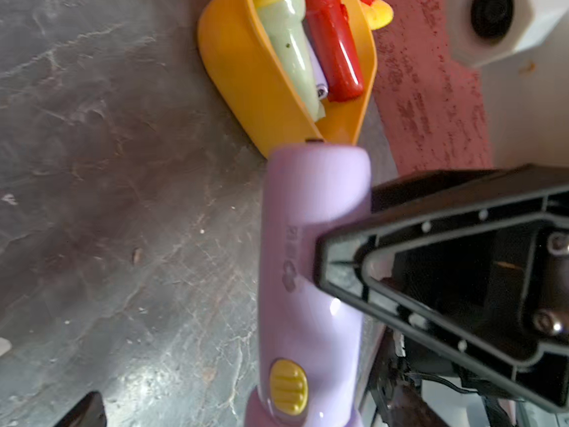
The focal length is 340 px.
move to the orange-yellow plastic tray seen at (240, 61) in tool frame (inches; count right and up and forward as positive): +0, +3, +8
